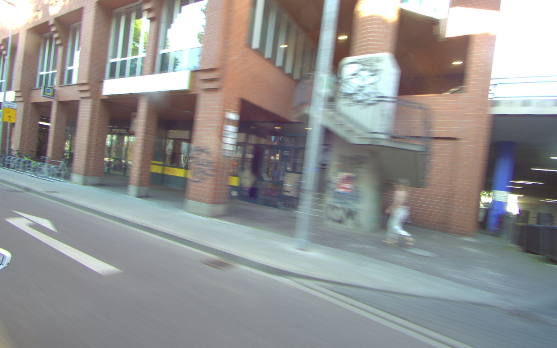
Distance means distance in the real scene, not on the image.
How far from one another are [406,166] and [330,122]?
256 cm

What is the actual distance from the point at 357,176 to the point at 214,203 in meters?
4.38

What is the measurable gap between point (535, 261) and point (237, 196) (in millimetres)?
10977

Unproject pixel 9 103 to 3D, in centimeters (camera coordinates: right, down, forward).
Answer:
(-1478, -412, 1564)

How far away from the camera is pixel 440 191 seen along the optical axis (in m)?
11.1

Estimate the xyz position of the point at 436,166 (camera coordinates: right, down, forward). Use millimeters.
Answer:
(6157, -598, 11231)

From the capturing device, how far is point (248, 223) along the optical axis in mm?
8269

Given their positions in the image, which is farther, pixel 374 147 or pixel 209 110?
pixel 209 110

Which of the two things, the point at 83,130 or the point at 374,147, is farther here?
the point at 83,130

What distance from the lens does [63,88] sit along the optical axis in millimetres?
14095

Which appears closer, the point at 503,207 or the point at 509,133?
the point at 509,133

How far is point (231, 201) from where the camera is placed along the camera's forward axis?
42.2 ft

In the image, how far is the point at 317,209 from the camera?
10277 millimetres

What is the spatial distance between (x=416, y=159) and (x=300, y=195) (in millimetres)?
4452

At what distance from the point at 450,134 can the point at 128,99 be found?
1261 cm

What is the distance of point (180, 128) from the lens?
1548 centimetres

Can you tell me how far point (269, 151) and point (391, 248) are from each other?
22.7 feet

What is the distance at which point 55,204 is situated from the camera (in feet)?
27.6

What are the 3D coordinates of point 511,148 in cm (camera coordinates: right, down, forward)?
(1044, -144, 1292)

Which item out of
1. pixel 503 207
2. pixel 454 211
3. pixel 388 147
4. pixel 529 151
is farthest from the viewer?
pixel 529 151

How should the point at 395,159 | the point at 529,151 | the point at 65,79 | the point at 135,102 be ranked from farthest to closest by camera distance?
the point at 529,151, the point at 65,79, the point at 135,102, the point at 395,159

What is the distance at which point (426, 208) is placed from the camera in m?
11.3

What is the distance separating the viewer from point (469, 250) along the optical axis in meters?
8.30
